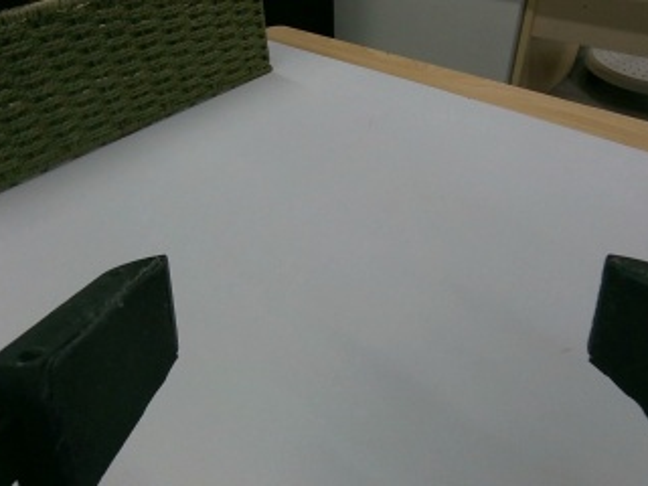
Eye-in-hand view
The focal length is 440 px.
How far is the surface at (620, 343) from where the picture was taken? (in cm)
~8.4 centimeters
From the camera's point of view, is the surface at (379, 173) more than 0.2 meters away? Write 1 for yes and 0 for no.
1
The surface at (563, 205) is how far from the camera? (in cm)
~30.5 centimeters
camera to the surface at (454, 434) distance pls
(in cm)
~19.7 centimeters
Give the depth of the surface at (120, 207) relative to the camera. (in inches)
~13.6 inches
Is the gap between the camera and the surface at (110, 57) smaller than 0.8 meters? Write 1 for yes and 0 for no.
1
